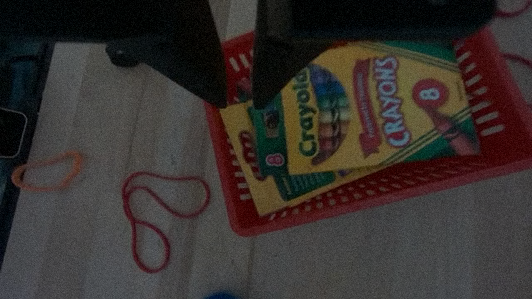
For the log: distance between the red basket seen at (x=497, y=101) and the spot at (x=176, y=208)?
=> approximately 214 millimetres
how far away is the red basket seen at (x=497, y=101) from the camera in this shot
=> approximately 130 millimetres
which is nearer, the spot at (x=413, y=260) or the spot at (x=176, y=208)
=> the spot at (x=413, y=260)
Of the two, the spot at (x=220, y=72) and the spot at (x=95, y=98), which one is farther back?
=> the spot at (x=95, y=98)
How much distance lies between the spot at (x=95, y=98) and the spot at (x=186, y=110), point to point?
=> approximately 96 millimetres
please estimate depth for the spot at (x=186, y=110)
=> approximately 225 millimetres
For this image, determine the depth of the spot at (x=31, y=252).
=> approximately 237 millimetres
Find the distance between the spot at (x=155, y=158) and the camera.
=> approximately 224 millimetres
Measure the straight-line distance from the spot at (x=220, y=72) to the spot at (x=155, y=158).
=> approximately 156 millimetres
